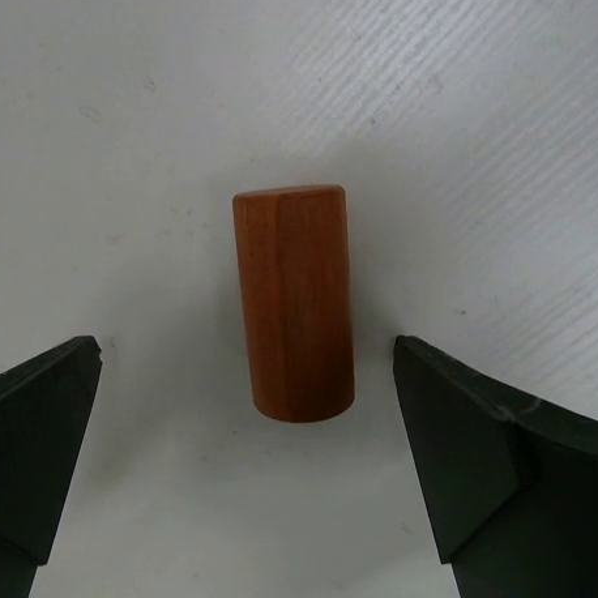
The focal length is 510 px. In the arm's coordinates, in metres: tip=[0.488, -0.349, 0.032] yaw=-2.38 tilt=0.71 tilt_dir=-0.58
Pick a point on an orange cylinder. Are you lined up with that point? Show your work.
Orange cylinder: at (293, 304)
Where the gripper would land if lowered straight down: (247, 340)
Gap right in the image ≈ 0.018 m
Gap up in the image ≈ 0.019 m
Image right, in the arm's axes = (cos(yaw), sin(yaw)) = (cos(-2.38), sin(-2.38)) = (-0.724, -0.690)
Image up, in the arm's axes = (-sin(yaw), cos(yaw)) = (0.690, -0.724)
Move = gap right × image right + gap up × image up = 0.018 × (-0.724, -0.690) + 0.019 × (0.690, -0.724) = (0.000, -0.026) m
Target = tip + move = (0.488, -0.349) + (0.000, -0.026) = (0.488, -0.375) m
Length of the move = √(0.000² + (-0.026)²) = 0.026 m
Lined up (within 0.02 m)? 0.026 ≥ 0.02, so no
